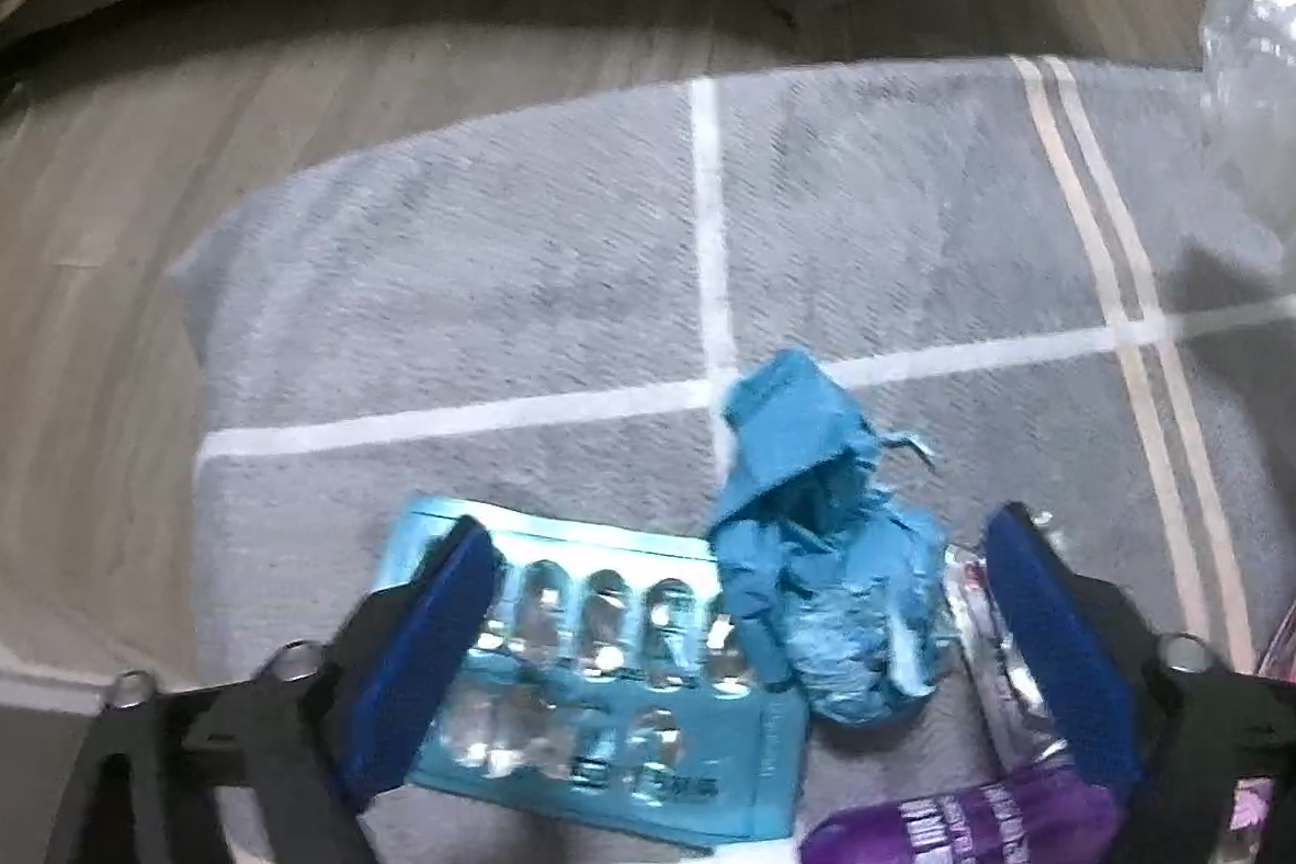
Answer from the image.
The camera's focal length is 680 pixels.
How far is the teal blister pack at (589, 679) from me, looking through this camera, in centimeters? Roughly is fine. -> 12 centimeters.
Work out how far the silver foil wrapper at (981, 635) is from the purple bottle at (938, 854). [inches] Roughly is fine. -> 2 inches.
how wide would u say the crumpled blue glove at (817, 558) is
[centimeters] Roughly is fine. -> 4 centimeters.
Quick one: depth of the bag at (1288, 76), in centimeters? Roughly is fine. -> 11 centimeters.
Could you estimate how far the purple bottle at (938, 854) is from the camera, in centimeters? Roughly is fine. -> 9 centimeters.
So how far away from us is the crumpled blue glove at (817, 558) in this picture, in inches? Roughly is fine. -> 5 inches.
